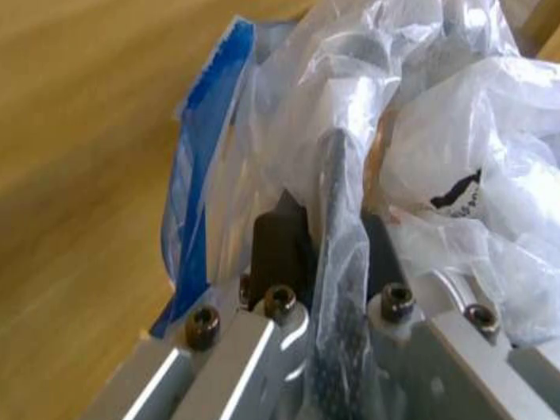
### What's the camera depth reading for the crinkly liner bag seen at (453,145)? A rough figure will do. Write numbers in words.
Seventeen centimetres.

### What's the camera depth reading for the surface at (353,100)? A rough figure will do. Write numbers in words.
Fourteen centimetres.

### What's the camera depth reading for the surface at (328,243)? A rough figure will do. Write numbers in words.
Eleven centimetres.

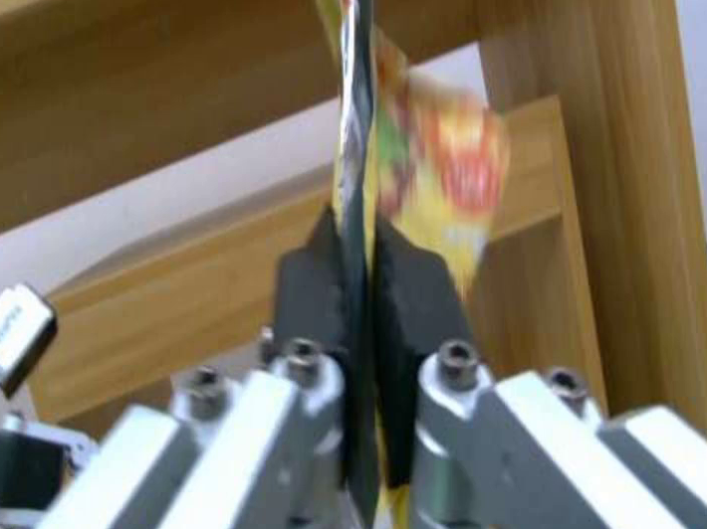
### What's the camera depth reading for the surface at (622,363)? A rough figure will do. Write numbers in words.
Sixty-seven centimetres.

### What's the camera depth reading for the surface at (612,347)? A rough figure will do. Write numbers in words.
Sixty-seven centimetres.

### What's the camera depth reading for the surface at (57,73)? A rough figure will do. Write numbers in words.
Seventy centimetres.

